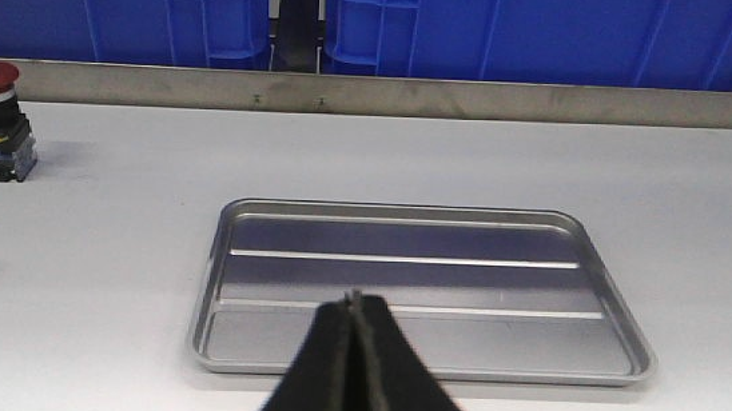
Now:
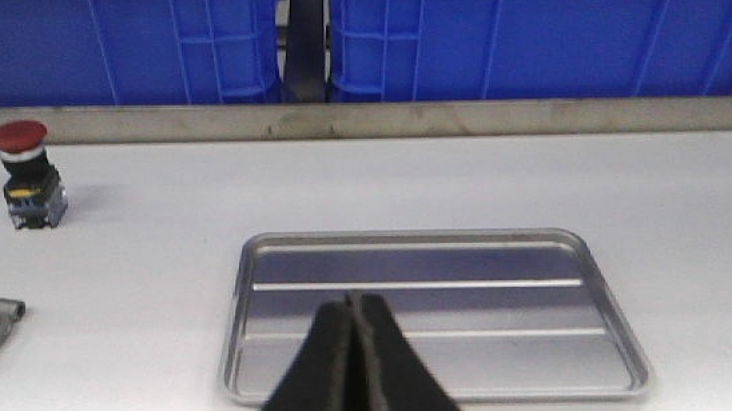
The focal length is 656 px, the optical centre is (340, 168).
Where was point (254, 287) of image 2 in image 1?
[232, 252]
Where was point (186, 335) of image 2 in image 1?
[155, 297]
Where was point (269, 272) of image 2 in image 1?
[248, 239]
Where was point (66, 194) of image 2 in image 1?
[36, 148]
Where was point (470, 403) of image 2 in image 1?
[459, 381]
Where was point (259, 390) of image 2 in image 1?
[232, 357]
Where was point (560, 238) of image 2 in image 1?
[557, 221]
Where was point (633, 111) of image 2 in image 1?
[634, 101]
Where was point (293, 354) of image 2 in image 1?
[270, 321]
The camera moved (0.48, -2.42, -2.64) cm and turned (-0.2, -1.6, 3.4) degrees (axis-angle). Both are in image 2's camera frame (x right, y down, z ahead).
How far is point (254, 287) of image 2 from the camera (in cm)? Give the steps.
Same point in image 1: (232, 252)
Lens distortion: small
Without the rotation = (232, 252) rotated by (0.2, 1.6, -3.4) degrees = (256, 255)
Disparity in y = 255 - 287 = -32 px
Pixels from centre = 255 - 168 = 87 px
Depth = (focal length * move down - pixels from centre * move ahead) / disparity = (656 * (-2.42) - 87 * (-2.64)) / (-32) = (-1587.52 - (-229.68)) / (-32) = -1357.84 / (-32) = 42.4 cm
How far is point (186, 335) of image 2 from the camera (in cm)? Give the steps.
Same point in image 1: (155, 297)
Lens distortion: small
Without the rotation = (155, 297) rotated by (0.2, 1.6, -3.4) degrees = (183, 304)
Disparity in y = 304 - 335 = -31 px
Pixels from centre = 304 - 168 = 136 px
Depth = (focal length * move down - pixels from centre * move ahead) / disparity = (656 * (-2.42) - 136 * (-2.64)) / (-31) = (-1587.52 - (-359.04)) / (-31) = -1228.48 / (-31) = 39.6 cm
